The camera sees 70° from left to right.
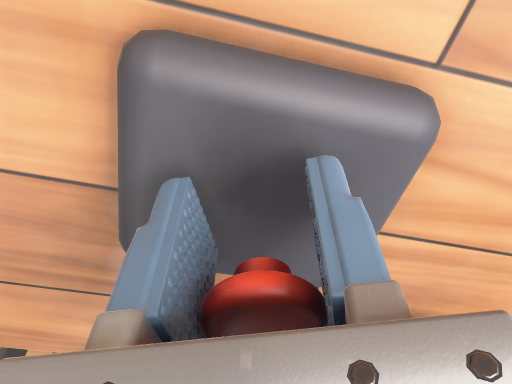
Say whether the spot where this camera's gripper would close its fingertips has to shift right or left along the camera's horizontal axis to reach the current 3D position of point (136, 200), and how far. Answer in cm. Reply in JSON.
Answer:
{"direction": "left", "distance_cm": 4.8}

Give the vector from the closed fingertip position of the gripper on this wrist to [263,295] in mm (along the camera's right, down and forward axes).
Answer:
(1, 21, -36)

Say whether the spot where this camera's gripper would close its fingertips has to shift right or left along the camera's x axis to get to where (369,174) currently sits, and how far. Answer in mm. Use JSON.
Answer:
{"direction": "right", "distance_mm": 42}

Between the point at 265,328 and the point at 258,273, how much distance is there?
0.018 meters

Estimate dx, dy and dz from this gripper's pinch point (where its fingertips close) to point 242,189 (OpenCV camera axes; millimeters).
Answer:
(-6, -7, 11)

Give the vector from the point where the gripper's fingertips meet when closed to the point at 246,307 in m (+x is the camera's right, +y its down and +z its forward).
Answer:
(-0.003, 0.025, -0.034)

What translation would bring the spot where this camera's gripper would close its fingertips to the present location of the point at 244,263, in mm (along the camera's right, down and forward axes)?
(-4, 17, -15)

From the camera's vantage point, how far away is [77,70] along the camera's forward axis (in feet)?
0.469

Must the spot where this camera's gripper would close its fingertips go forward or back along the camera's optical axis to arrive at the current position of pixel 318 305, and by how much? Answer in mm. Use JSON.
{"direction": "back", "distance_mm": 31}

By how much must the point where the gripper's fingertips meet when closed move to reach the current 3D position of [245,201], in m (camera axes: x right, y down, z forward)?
(-0.005, -0.002, 0.015)

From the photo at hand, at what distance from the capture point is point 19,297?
236mm

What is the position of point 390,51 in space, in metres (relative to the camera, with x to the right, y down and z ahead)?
(0.051, -0.053, 0.139)

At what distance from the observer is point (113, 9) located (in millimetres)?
129

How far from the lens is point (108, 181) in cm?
17.7

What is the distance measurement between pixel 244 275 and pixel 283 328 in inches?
0.80

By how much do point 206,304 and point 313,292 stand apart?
30 millimetres

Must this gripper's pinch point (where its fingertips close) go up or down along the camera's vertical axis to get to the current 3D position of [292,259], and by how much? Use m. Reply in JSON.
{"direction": "down", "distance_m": 0.025}

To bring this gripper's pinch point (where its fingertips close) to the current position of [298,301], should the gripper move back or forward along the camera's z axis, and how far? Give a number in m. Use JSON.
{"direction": "back", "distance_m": 0.034}

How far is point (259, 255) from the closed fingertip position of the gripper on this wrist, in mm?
42

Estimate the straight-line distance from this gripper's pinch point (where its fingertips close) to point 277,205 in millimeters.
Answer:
18
